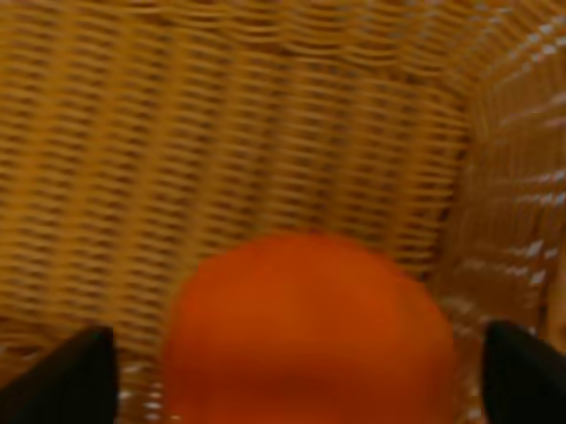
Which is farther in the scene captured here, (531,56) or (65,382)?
(531,56)

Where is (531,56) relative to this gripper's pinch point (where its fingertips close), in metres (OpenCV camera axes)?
(0.086, -0.088, 0.075)

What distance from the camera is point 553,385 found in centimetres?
9.3

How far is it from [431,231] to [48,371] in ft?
0.535

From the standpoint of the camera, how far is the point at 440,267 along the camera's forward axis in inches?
8.63

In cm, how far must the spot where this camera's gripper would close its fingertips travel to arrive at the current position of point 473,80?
14.7

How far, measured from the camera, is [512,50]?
0.200 metres

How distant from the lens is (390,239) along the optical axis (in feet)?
0.718

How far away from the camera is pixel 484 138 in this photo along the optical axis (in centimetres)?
21.4

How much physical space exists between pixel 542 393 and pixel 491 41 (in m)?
0.150

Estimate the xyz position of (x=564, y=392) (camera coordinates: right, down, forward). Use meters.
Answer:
(0.047, 0.030, 0.090)

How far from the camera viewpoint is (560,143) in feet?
0.601

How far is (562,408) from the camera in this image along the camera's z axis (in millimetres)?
90

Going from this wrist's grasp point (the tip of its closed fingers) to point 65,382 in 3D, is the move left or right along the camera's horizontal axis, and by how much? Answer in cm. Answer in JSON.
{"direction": "left", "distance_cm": 4.4}

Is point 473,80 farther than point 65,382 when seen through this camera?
Yes

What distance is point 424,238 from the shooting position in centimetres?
22.0

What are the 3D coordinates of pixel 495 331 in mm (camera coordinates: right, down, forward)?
(46, 25, 114)

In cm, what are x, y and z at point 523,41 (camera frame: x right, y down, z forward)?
(8.8, -6.3, 19.6)

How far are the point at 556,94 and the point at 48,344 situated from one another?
0.689ft

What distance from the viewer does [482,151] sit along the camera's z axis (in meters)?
0.215

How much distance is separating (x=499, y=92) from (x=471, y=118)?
0.56 inches

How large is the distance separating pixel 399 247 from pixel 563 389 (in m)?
0.130

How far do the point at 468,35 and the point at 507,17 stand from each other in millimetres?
15
